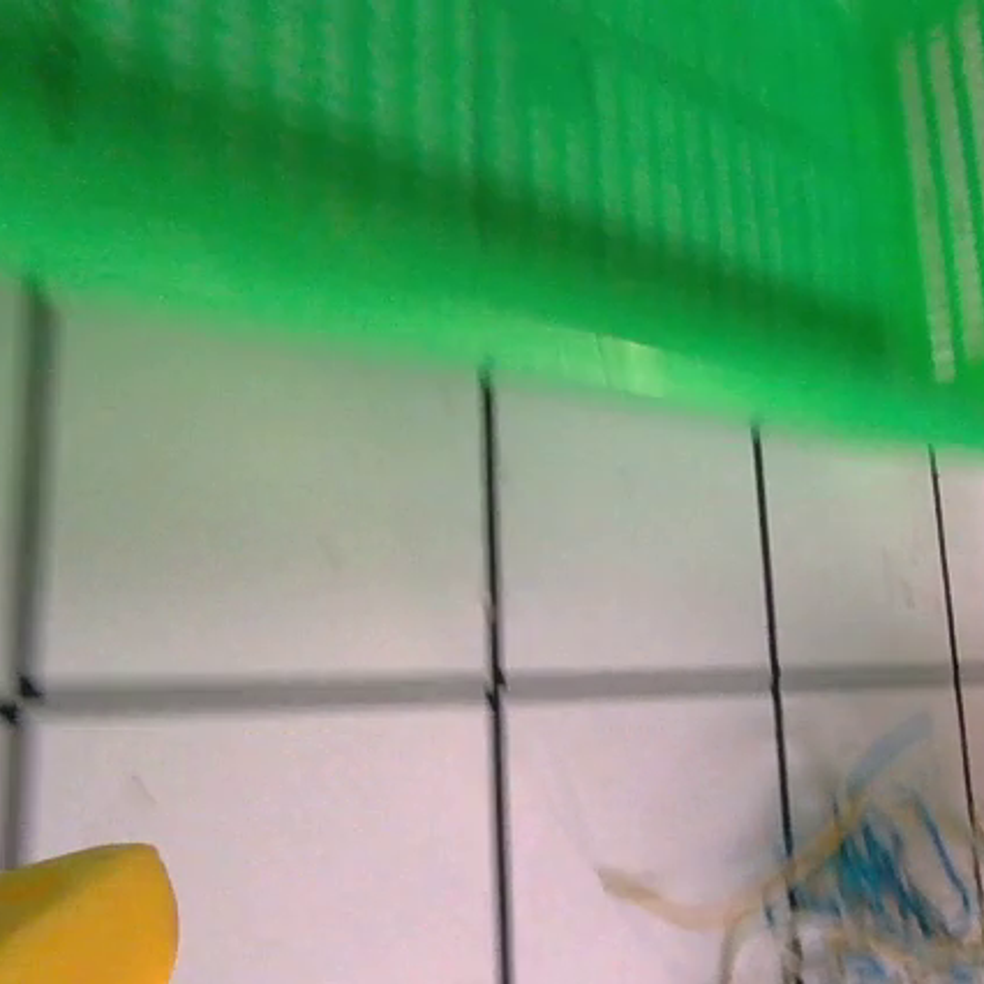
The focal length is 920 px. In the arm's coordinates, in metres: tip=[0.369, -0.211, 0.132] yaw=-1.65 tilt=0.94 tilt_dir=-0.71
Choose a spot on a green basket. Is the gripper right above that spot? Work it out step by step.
Green basket: at (839, 218)
Going straight down, the gripper lands at: (247, 842)
Error right in the picture ≈ 0.188 m
Error up in the picture ≈ 0.217 m
Picture right, in the arm's axes = (cos(yaw), sin(yaw)) = (cos(-1.65), sin(-1.65)) = (-0.079, -0.997)
Picture up, in the arm's axes = (-sin(yaw), cos(yaw)) = (0.997, -0.079)
Move = error right · picture right + error up · picture up = 0.188 · (-0.079, -0.997) + 0.217 · (0.997, -0.079) = (0.201, -0.205) m
New position = tip + move = (0.369, -0.211) + (0.201, -0.205) = (0.570, -0.416) m
Length of the move = √(0.201² + (-0.205)²) = 0.287 m
Lined up (within 0.02 m)? 0.287 ≥ 0.02, so no
